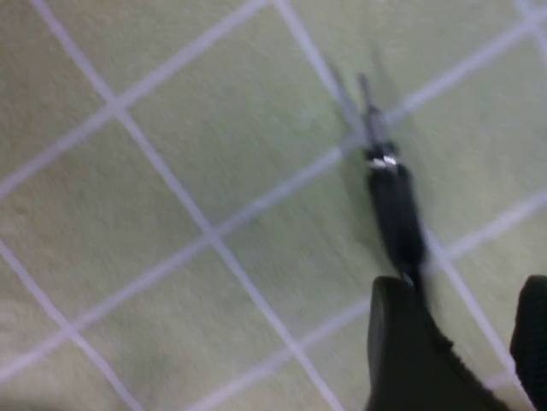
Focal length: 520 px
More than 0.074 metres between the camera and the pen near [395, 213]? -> yes
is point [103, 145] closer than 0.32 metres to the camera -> yes
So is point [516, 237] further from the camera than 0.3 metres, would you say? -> no
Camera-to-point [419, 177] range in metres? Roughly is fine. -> 0.13 metres
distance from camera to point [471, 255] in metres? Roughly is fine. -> 0.14 metres
